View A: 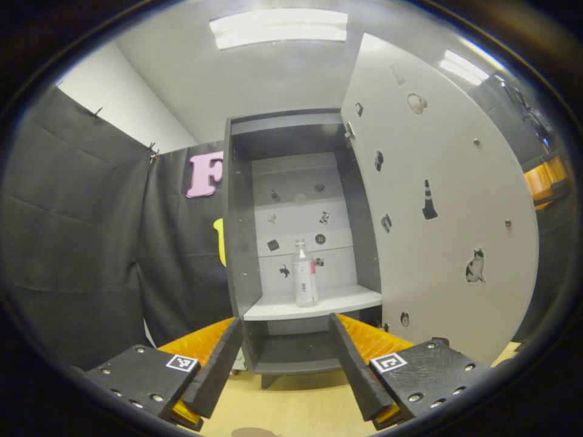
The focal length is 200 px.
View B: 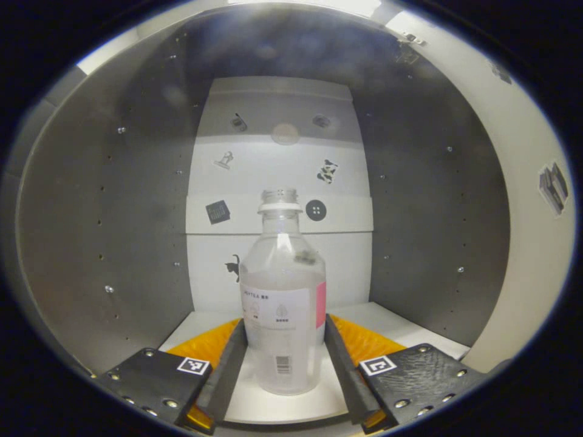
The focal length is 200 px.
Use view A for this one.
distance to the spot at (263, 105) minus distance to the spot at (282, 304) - 153.5 centimetres.
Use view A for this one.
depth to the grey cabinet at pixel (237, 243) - 48.9 centimetres.
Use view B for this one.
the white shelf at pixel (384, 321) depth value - 25.0 centimetres.
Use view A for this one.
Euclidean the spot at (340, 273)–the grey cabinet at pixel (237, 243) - 40.3 centimetres.
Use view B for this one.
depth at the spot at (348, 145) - 38.5 centimetres.
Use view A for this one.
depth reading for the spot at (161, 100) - 150.9 centimetres.
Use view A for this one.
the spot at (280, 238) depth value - 72.4 centimetres.
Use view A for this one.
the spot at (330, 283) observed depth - 66.4 centimetres.
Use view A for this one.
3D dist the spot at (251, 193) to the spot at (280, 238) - 22.9 centimetres.
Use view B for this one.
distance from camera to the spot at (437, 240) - 20.2 centimetres.
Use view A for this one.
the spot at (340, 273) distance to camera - 67.1 centimetres.
